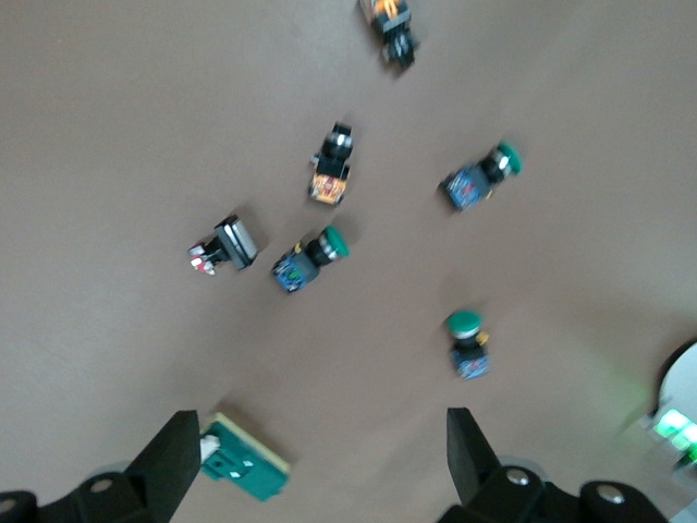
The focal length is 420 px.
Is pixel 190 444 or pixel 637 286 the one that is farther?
pixel 637 286

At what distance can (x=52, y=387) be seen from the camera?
471mm

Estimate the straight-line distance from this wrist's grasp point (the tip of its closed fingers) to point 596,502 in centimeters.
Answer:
9.7

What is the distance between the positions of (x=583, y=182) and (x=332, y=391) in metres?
0.383

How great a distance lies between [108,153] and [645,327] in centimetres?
66.8

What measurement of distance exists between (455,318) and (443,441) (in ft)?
0.614

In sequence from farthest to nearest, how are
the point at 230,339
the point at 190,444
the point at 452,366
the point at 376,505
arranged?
the point at 376,505
the point at 452,366
the point at 230,339
the point at 190,444

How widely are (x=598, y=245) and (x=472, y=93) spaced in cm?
24.3

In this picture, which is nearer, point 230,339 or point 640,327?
point 230,339

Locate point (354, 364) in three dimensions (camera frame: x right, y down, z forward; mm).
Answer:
(4, 122, 510)

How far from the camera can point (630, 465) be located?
619 millimetres

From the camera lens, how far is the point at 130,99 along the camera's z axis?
1.299 ft

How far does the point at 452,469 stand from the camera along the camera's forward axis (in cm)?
14.1

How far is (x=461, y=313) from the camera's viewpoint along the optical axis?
1.628 feet

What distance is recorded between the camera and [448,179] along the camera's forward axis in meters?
0.451

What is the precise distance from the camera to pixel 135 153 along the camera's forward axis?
0.411 metres

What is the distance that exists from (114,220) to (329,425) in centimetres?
34.4

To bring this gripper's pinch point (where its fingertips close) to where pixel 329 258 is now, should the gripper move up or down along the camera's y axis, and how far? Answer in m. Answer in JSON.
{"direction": "up", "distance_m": 0.064}

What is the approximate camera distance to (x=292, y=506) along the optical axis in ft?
1.845

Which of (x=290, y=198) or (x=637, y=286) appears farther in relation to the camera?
(x=637, y=286)

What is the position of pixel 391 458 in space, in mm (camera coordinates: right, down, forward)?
(54, 260, 559)

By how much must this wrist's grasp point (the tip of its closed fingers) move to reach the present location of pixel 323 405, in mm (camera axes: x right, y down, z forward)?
(-23, 117, 358)

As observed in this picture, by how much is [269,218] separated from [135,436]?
12.33 inches

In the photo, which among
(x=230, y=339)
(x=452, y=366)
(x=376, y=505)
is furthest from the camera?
(x=376, y=505)

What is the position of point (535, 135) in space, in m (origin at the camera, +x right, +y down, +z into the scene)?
(0.200, -0.139, 0.456)

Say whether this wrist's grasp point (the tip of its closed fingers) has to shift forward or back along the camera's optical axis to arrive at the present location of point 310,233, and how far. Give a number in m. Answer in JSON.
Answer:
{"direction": "forward", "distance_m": 0.292}

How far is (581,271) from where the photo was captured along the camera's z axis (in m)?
0.512
